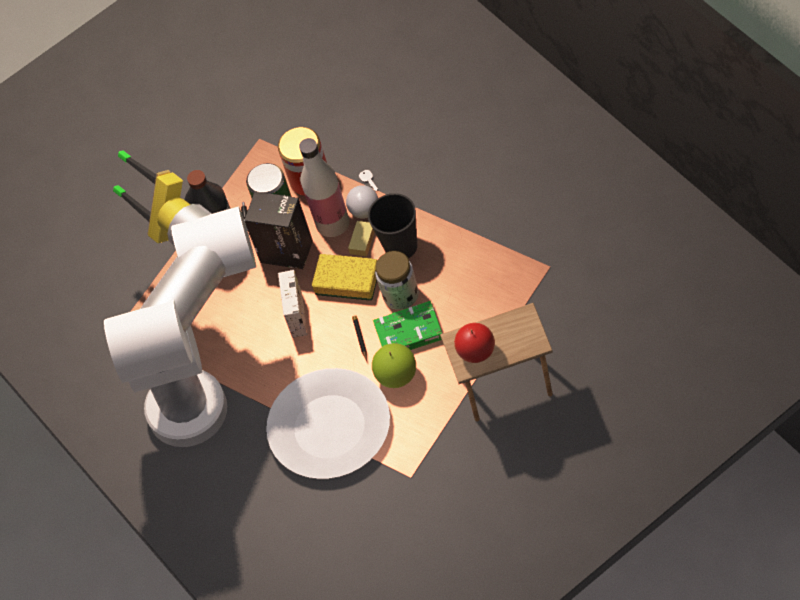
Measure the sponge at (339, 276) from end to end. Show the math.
True span ≈ 10.5 cm
Edges: (315, 274), (376, 280)
Span in the image = √((376 − 315)² + (280 − 274)²) = 61 px
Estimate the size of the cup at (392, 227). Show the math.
True span ≈ 9.6 cm
Edges: (391, 193), (393, 250)
Span in the image = √((393 − 391)² + (250 − 193)²) = 57 px
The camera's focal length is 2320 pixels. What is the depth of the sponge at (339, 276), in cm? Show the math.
Distance = focal length × true span ÷ span in the image = 2320 × 10.5 ÷ 61 = 399.3 cm
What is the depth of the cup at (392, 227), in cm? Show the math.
Distance = focal length × true span ÷ span in the image = 2320 × 9.6 ÷ 57 = 390.7 cm
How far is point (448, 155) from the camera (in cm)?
403.2
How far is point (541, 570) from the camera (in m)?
3.592
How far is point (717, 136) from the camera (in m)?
3.710
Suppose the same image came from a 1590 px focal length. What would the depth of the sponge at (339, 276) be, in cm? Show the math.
Distance = focal length × true span ÷ span in the image = 1590 × 10.5 ÷ 61 = 273.7 cm
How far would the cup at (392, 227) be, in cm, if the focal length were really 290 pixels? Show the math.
Distance = focal length × true span ÷ span in the image = 290 × 9.6 ÷ 57 = 48.8 cm
